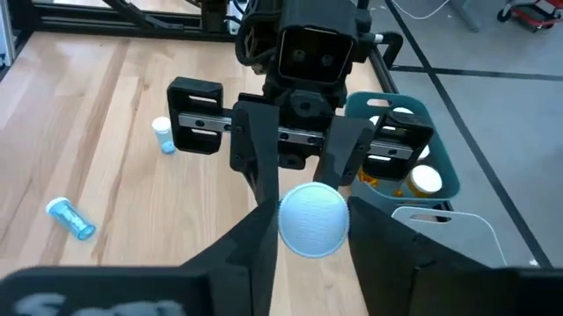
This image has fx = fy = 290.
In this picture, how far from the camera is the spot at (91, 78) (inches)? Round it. 21
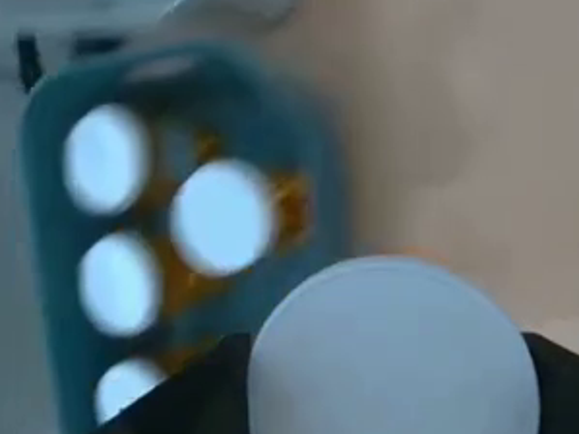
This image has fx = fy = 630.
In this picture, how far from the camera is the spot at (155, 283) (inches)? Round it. 11
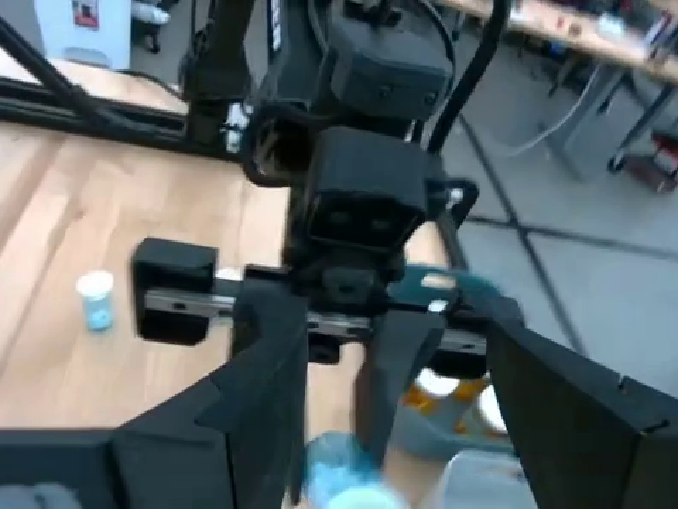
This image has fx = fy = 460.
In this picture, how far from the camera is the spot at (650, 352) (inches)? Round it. 77
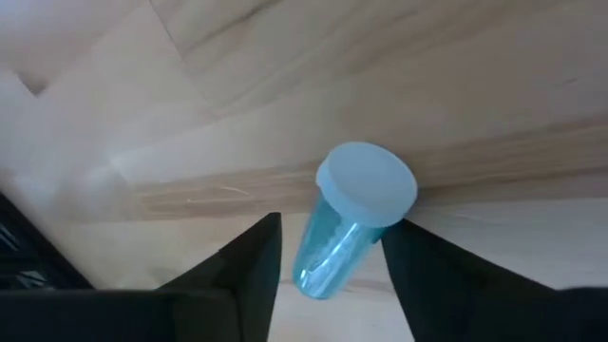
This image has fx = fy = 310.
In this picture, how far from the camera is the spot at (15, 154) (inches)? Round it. 10
